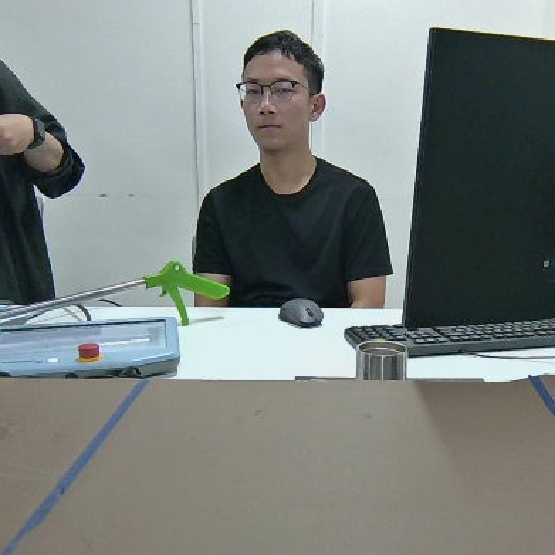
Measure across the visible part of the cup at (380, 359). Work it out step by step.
Physical size ≈ 5.4 cm
Opposite edges: (356, 359), (406, 359)
Size in the image = 406 − 356 = 50 px
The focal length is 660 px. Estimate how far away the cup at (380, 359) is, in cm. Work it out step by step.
Depth = focal length × physical size / size in the image = 660 × 5.4 / 50 = 71.3 cm
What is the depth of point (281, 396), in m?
0.632
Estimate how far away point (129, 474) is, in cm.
48.2
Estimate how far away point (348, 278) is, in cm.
153.7
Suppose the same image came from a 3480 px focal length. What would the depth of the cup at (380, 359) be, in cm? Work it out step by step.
Depth = focal length × physical size / size in the image = 3480 × 5.4 / 50 = 375.8 cm
